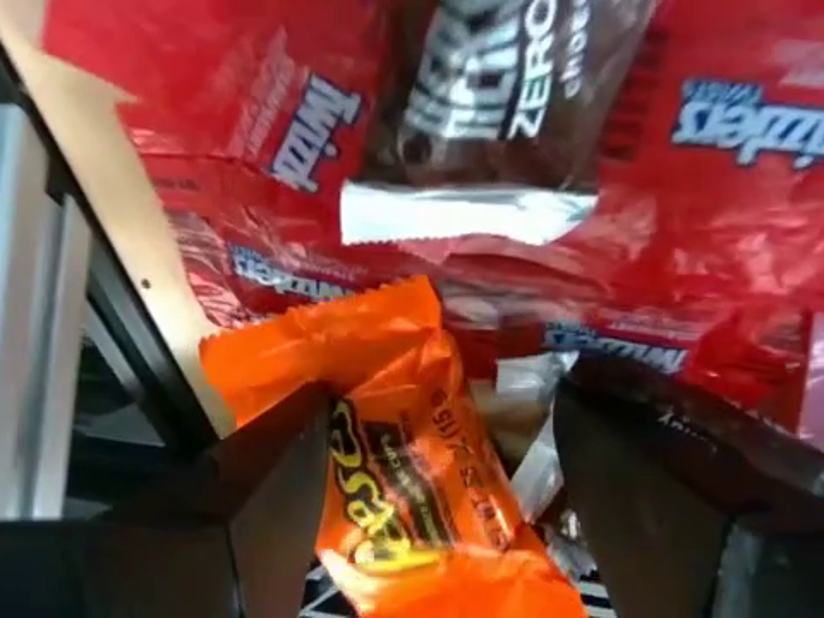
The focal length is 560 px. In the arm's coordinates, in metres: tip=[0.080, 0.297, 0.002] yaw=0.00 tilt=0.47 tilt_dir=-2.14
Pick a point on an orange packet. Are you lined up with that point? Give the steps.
Orange packet: at (405, 464)
Going straight down, the gripper lands at: (453, 403)
Error right in the image ~ -0.005 m
Error up in the image ~ 0.000 m
Image right, in the arm's axes = (cos(yaw), sin(yaw)) = (cos(0.00), sin(0.00)) = (1.000, 0.000)
Image up, in the arm's axes = (-sin(yaw), cos(yaw)) = (0.000, 1.000)
Move = error right * image right + error up * image up = -0.005 * (1.000, 0.000) + 0.000 * (0.000, 1.000) = (-0.005, 0.000) m
Target = tip + move = (0.080, 0.297) + (-0.005, 0.000) = (0.075, 0.297) m
Distance to move = sqrt((-0.005)**2 + 0.000**2) = 0.005 m
Lined up (within 0.02 m)? 0.005 < 0.02, so yes
